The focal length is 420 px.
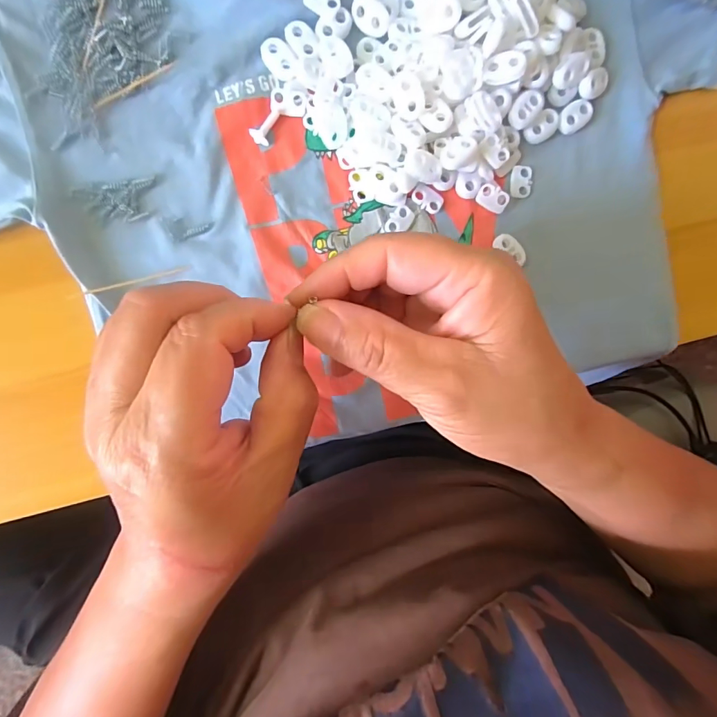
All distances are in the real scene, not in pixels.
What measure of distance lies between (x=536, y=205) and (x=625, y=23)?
120mm

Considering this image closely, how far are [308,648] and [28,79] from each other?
0.317 meters

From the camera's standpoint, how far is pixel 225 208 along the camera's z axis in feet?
0.748

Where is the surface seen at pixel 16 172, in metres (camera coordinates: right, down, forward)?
(-0.173, -0.094, 0.209)

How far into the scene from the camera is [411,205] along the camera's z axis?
242mm

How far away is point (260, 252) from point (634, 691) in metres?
0.245

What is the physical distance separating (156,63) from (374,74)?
0.114m

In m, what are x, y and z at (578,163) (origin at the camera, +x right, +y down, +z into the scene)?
(0.133, -0.118, 0.258)

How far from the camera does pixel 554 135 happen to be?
0.824 feet

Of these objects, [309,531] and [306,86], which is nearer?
[306,86]

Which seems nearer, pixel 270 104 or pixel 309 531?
pixel 270 104

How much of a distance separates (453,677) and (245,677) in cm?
12.2

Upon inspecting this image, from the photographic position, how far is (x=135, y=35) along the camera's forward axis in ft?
0.703

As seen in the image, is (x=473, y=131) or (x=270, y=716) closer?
(x=270, y=716)

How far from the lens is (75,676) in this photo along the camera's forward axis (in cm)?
17.3

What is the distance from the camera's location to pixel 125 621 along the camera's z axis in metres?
0.162

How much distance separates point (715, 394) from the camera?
64.8cm

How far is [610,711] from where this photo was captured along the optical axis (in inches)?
5.92

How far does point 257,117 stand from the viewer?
0.226 m

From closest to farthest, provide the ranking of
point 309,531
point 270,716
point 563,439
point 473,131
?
point 563,439
point 270,716
point 473,131
point 309,531

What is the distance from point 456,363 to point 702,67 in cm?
27.8

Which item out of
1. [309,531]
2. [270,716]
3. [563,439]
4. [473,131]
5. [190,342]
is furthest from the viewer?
[309,531]

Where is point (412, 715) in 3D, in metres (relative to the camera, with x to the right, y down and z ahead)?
(0.020, 0.138, 0.163)
